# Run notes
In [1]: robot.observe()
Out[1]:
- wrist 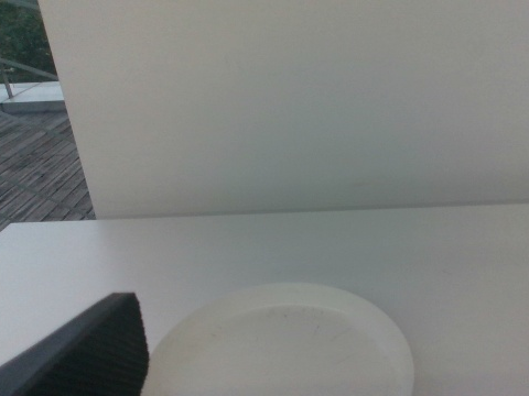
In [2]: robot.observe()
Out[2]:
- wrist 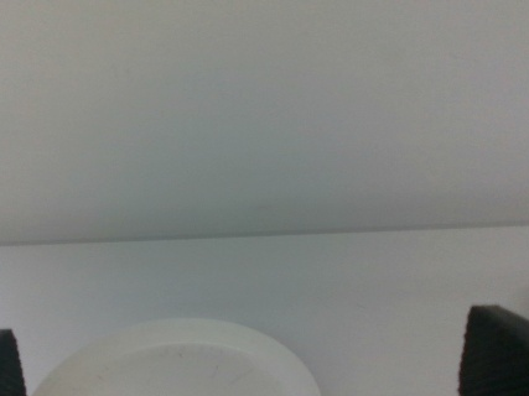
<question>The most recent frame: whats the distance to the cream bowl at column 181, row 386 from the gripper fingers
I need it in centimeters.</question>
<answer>approx. 27.7 cm</answer>
